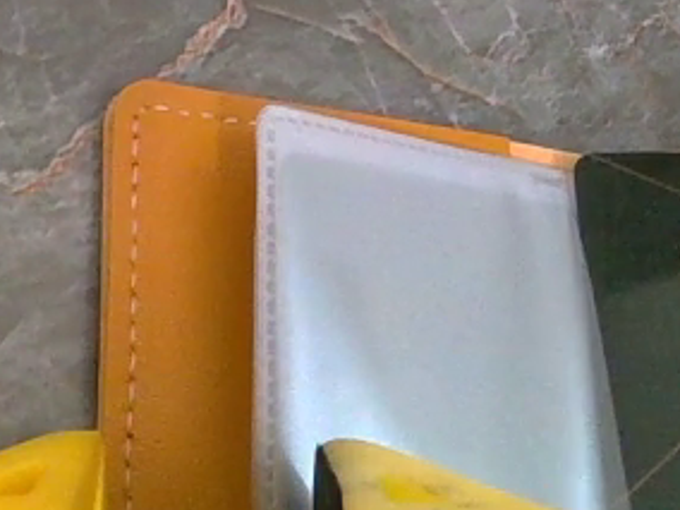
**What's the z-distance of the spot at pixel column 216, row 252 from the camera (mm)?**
It's about 109 millimeters away.

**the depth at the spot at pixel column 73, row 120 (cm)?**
Close to 10.3 centimeters.

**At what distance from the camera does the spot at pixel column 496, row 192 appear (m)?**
0.131 meters, roughly.

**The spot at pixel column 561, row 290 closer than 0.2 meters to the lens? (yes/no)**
yes

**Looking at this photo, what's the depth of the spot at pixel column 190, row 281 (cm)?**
The camera is 10.6 centimeters from the spot at pixel column 190, row 281.

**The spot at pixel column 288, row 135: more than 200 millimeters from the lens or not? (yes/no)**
no

